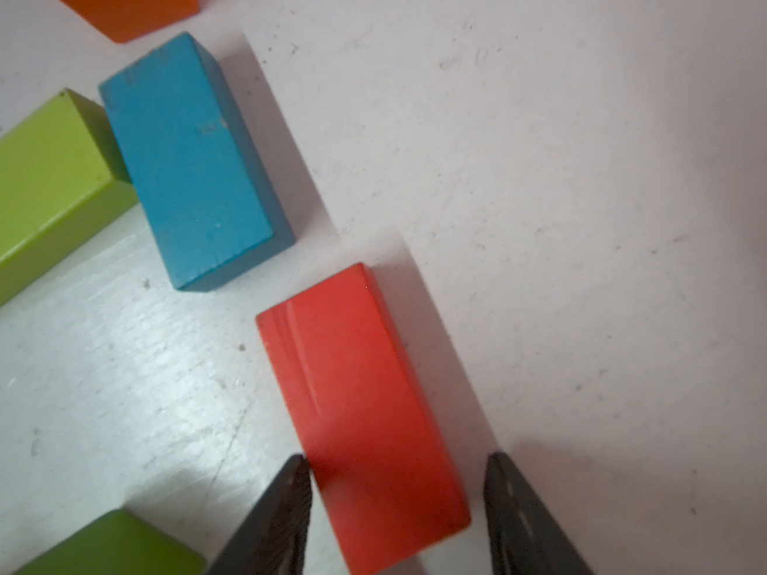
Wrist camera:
Question: For the fingers to point straight at the blue block at x=200, y=180, how much horizontal and vertical travel is needed? I need it in centimeters.
Answer: left: 5.3, then up: 5.8

Question: Work out how much the end effector should move sideways and vertically to point at the red block at x=372, y=440. I need it in centimeters.
Answer: left: 0.8, then up: 1.1

Question: Along the gripper's forward direction, how far do the fingertips have left to the blue block at x=200, y=180? I need it in centimeters. Leave out the unit.
Answer: 3.5

Question: Report the light green block at x=44, y=189's offset above or below the gripper's aim line in the end effector's frame. I need it in centimeters.
Answer: up: 5.4

Question: Does the end effector need a leftward or rightward shift to align with the light green block at x=44, y=189?
Answer: left

